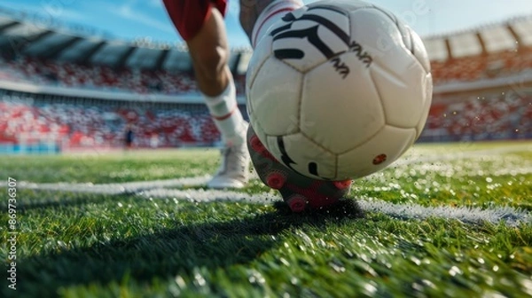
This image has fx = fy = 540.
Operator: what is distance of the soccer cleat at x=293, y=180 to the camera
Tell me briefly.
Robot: The soccer cleat at x=293, y=180 lies at roughly 66.1 cm from the camera.
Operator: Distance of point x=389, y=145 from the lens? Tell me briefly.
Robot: Point x=389, y=145 has a depth from the camera of 56.1 cm.
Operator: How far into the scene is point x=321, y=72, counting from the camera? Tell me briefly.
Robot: Along the camera's viewing axis, point x=321, y=72 is 53.3 cm out.
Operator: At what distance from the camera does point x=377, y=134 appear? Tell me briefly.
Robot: In camera coordinates, point x=377, y=134 has a depth of 54.5 cm.
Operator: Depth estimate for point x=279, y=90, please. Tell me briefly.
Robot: Point x=279, y=90 has a depth from the camera of 55.0 cm.
